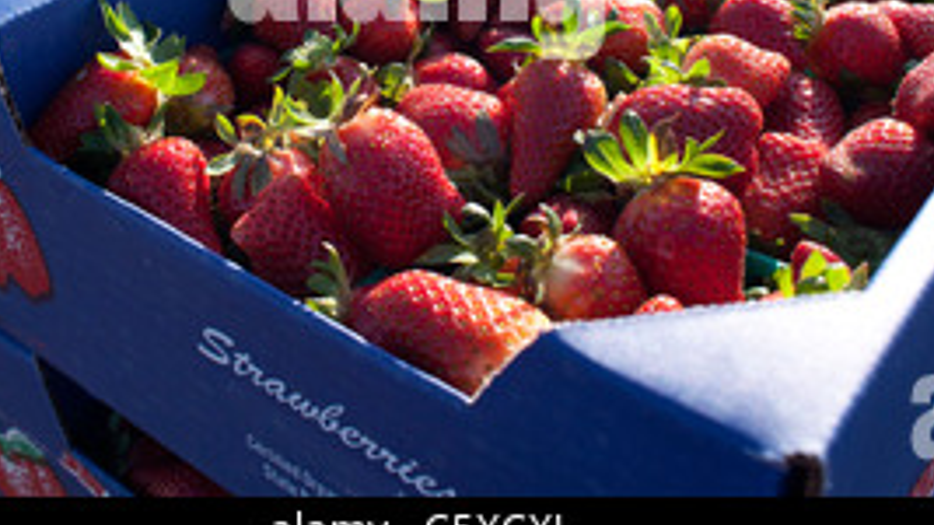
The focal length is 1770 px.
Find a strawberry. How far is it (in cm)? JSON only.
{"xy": [446, 323], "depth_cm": 43.3}
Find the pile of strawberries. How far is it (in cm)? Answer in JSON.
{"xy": [550, 99], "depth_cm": 50.9}
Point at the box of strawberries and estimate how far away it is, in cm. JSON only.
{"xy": [540, 169], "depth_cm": 50.2}
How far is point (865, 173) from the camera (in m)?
0.488
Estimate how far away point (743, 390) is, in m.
0.366
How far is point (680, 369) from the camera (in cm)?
37.2
